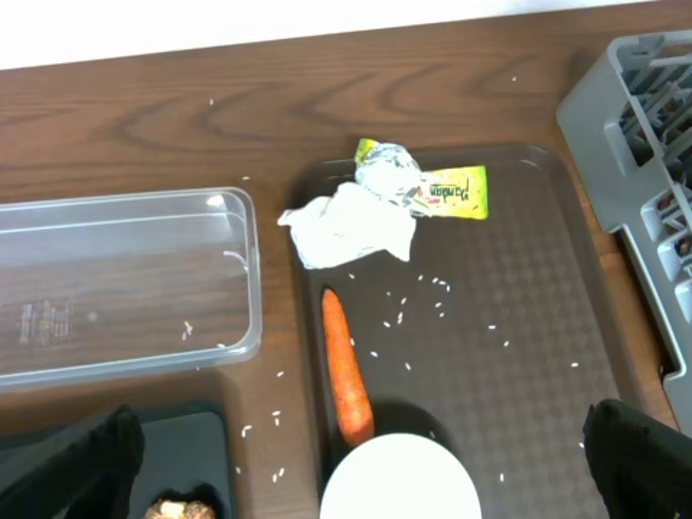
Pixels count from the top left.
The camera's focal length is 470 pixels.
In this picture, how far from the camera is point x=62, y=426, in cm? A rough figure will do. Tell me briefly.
Relative to the camera, point x=62, y=426 sits at a depth of 40 cm.
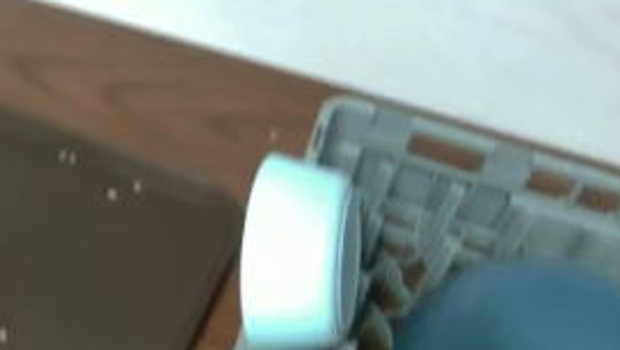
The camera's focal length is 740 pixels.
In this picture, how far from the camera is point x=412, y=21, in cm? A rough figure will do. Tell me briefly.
Relative to the camera, point x=412, y=21 sits at a depth of 69 cm.
